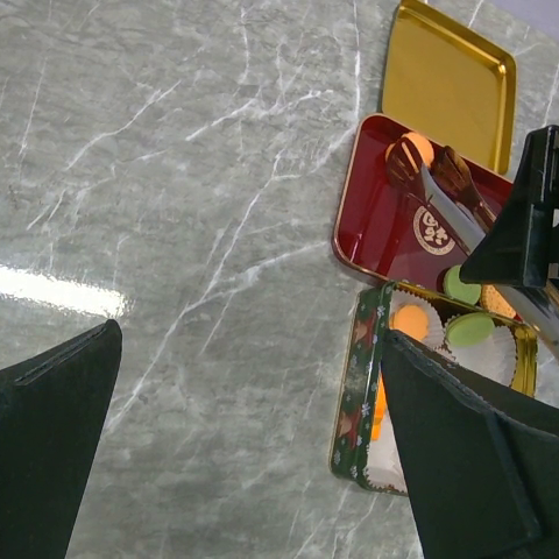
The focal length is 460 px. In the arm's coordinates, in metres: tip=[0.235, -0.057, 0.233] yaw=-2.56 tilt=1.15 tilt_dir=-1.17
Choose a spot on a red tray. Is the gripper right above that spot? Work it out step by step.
Red tray: pixel (389, 238)
Going straight down, the gripper lands at: (151, 367)
Gap right in the image ≈ 0.221 m
Gap up in the image ≈ 0.132 m
Image right, in the arm's axes = (cos(yaw), sin(yaw)) = (cos(-2.56), sin(-2.56)) = (-0.836, -0.549)
Image up, in the arm's axes = (-sin(yaw), cos(yaw)) = (0.549, -0.836)
Move = gap right * image right + gap up * image up = 0.221 * (-0.836, -0.549) + 0.132 * (0.549, -0.836) = (-0.112, -0.232) m
Target = tip + move = (0.235, -0.057) + (-0.112, -0.232) = (0.123, -0.289) m
Length of the move = sqrt((-0.112)^2 + (-0.232)^2) = 0.258 m
Lined up (within 0.02 m)? 0.258 >= 0.02, so no
